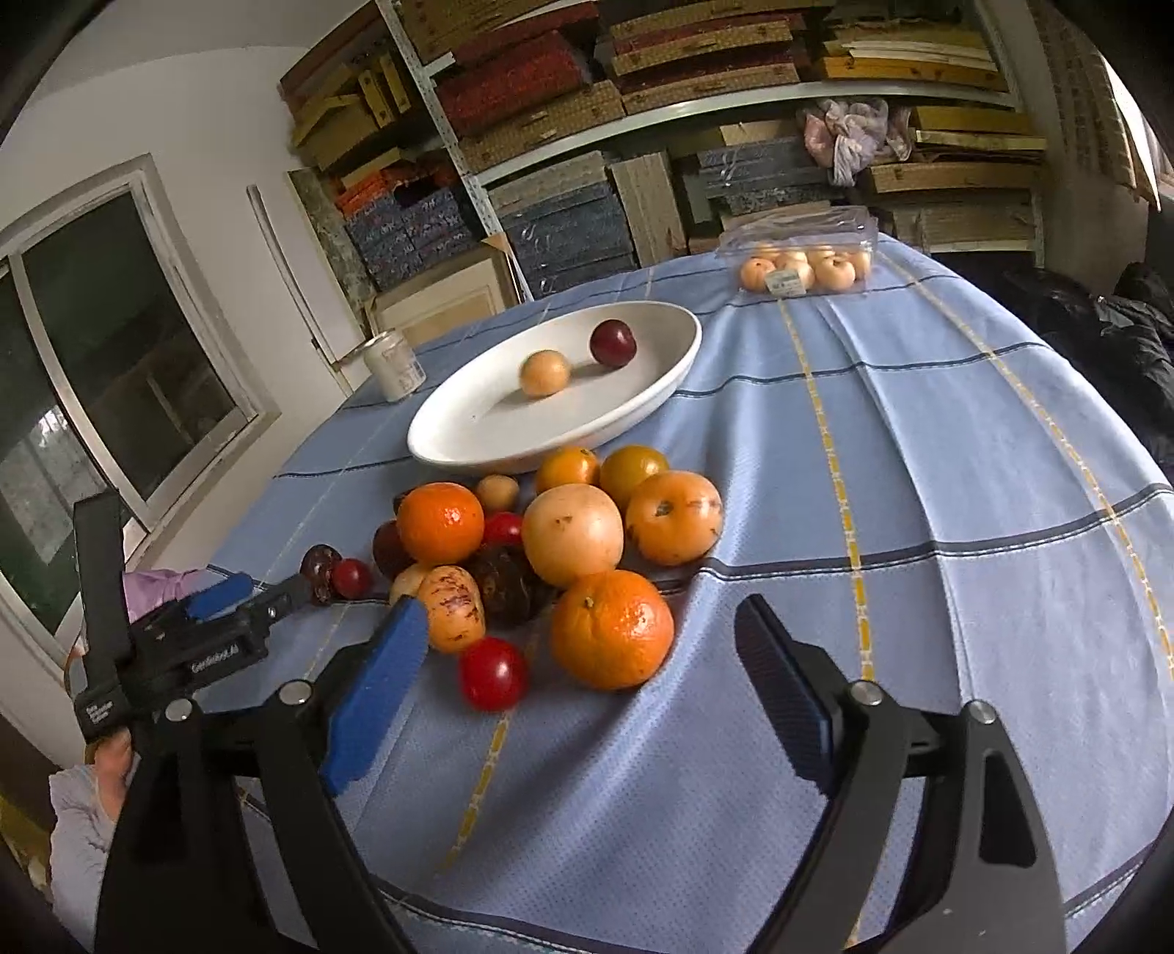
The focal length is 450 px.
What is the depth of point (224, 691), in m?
0.242
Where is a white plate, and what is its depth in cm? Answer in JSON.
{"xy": [478, 422], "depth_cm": 39.6}
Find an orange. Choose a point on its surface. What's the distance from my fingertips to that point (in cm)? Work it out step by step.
Where the fingertips would meet: pixel (583, 607), depth ≈ 12.9 cm
Orange: pixel (609, 624), depth ≈ 15.2 cm
Forward = object depth − fingertip depth = 15.2 − 12.9 = 2.3 cm
Right of the fingertips ≈ 0.9 cm
Down from the fingertips ≈ 1.3 cm
Distance = √(forward² + right² + down²) = √(2.3² + 0.9² + 1.3²) = 2.8 cm
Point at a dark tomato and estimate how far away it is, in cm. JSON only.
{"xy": [495, 674], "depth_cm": 16.8}
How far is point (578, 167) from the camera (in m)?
1.134
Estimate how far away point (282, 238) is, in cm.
118.4
